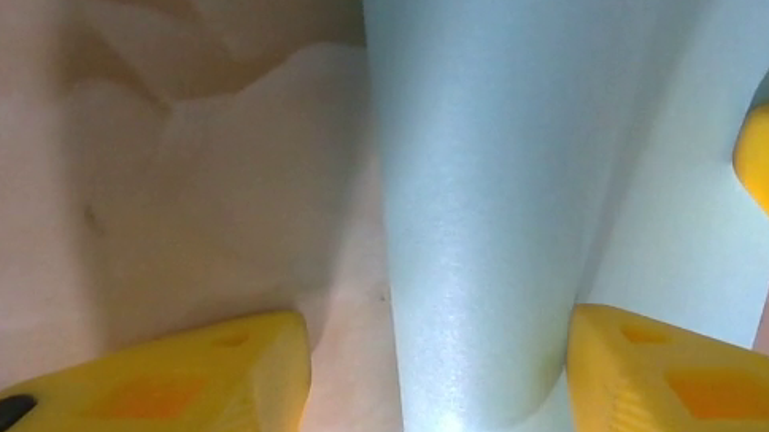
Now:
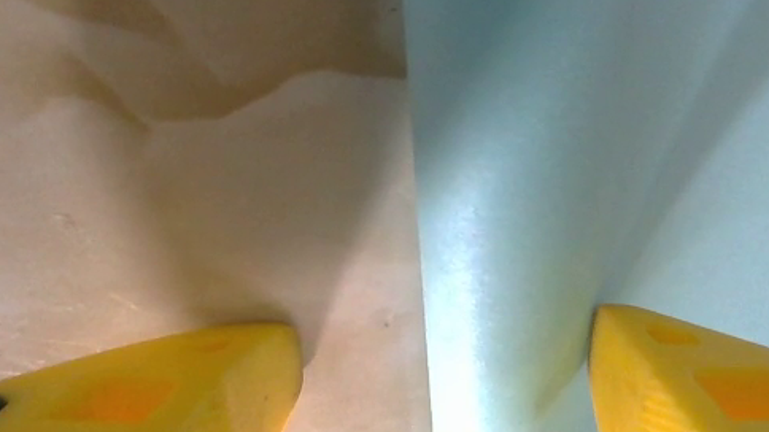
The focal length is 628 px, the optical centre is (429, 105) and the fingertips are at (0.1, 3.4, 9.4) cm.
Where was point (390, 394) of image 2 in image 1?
[388, 376]
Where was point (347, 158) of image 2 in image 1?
[342, 131]
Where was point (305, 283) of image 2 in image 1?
[309, 265]
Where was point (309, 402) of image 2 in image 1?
[317, 392]
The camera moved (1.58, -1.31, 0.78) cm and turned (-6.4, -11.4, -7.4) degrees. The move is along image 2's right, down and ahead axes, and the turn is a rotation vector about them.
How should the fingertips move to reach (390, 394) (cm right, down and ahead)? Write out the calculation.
Same point in image 1: (388, 376)
Lens distortion: small
Corrected for the turn = (388, 376) rotated by (6.4, 11.4, 7.4) degrees = (483, 297)
Parallax in y = 297 - 394 = -97 px
Pixels from centre = 297 - 105 = 192 px
Depth = (focal length × move down - pixels from centre × move ahead) / parallax = (628 × (-1.31) - 192 × 0.78) / (-97) = (-822.68 - 149.76) / (-97) = -972.44 / (-97) = 10.0 cm
Right of the camera = (x - centre x) × depth / focal length = (390 - 429) × 10.0 / 628 = -0.6 cm
Down from the camera = (y - centre y) × depth / focal length = (394 - 105) × 10.0 / 628 = 4.6 cm
From the fingertips = (right, down, depth) - fingertips = (-0.6, 4.6, 10.0) - (0.1, 3.4, 9.4) = (-0.7, 1.2, 0.6) cm
Would closing now pinch that exact spot? maybe
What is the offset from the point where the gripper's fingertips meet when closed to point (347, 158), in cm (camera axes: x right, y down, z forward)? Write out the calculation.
Same point in image 1: (342, 131)
Lens distortion: small
Corrected for the turn = (342, 131) rotated by (6.4, 11.4, 7.4) degrees = (469, 57)
Parallax in x = 469 - 347 = 122 px
Pixels from centre = 469 - 429 = 40 px
Depth = (focal length × move right - pixels from centre × move ahead) / parallax = (628 × 1.58 - 40 × 0.78) / 122 = (992.24 - 31.2) / 122 = 961.04 / 122 = 7.9 cm
Right of the camera = (x - centre x) × depth / focal length = (347 - 429) × 7.9 / 628 = -1.0 cm
Down from the camera = (y - centre y) × depth / focal length = (158 - 105) × 7.9 / 628 = 0.7 cm
From the fingertips = (right, down, depth) - fingertips = (-1.0, 0.7, 7.9) - (0.1, 3.4, 9.4) = (-1.1, -2.7, -1.5) cm
Would closing now pinch that exact spot? no
